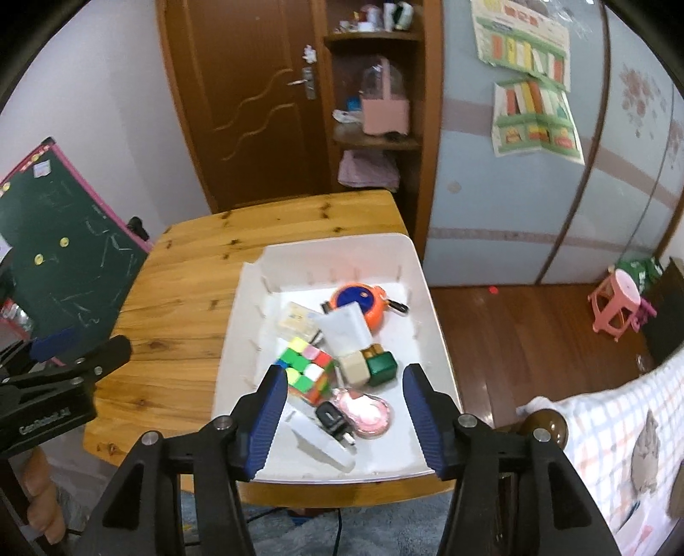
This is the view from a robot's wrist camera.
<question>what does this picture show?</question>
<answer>a gripper is held over a white bin of small items on a wooden table in a room.</answer>
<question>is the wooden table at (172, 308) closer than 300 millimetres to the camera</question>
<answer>no</answer>
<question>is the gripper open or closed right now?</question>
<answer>the gripper is open.</answer>
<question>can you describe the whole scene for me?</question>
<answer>a white bin holding a colorful puzzle cube, an orange and blue round item, some small blocks and other bits sits on a wooden table. two dark gripper fingers reach in from the bottom of the view. behind the table there's a brown door, a shelf with a pink bag, and pale blue cabinet doors with papers stuck on them, with a green chalkboard off to the left.</answer>
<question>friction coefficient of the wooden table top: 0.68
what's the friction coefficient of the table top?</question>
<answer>the table top's friction coefficient is 0.68.</answer>
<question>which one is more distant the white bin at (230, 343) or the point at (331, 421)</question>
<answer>white bin</answer>
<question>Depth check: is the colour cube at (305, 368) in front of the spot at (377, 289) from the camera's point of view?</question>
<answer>yes</answer>
